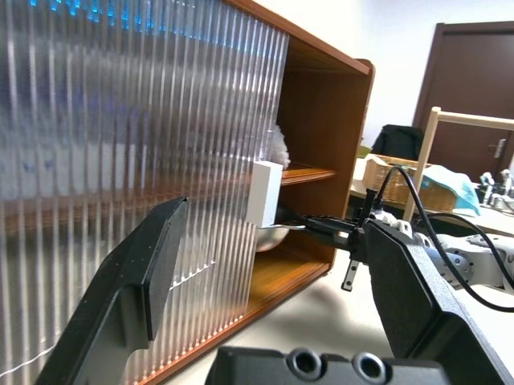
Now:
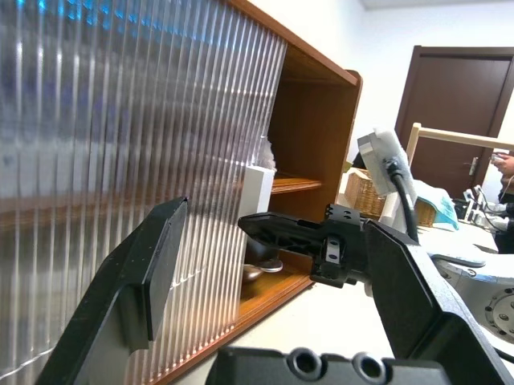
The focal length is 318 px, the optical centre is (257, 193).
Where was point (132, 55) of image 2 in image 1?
[138, 58]
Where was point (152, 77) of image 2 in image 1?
[158, 78]
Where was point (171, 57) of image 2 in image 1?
[177, 57]
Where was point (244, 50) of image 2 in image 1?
[250, 45]
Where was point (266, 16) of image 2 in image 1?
[271, 9]
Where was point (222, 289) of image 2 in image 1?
[232, 280]
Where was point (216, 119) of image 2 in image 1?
[221, 115]
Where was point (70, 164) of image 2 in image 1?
[84, 165]
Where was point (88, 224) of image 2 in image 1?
[104, 222]
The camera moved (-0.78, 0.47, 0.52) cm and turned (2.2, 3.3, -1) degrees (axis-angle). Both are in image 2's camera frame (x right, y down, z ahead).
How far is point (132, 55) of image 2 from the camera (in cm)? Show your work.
In image 1: (138, 58)
Lens distortion: small
Corrected for the turn = (138, 58) rotated by (-2.2, -3.3, 1) degrees = (121, 67)
Shift in y = 67 - 55 = 12 px
Pixels from centre = 67 - 193 = -126 px
Depth = (focal length * move down - pixels from centre * move ahead) / shift = (318 * 0.47 - (-126) * 0.52) / 12 = (149.46 - (-65.52)) / 12 = 214.98 / 12 = 17.9 cm
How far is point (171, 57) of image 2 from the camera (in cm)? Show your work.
In image 1: (177, 57)
Lens distortion: small
Corrected for the turn = (177, 57) rotated by (-2.2, -3.3, 1) degrees = (161, 68)
Shift in y = 68 - 57 = 11 px
Pixels from centre = 68 - 193 = -125 px
Depth = (focal length * move down - pixels from centre * move ahead) / shift = (318 * 0.47 - (-125) * 0.52) / 11 = (149.46 - (-65)) / 11 = 214.46 / 11 = 19.5 cm
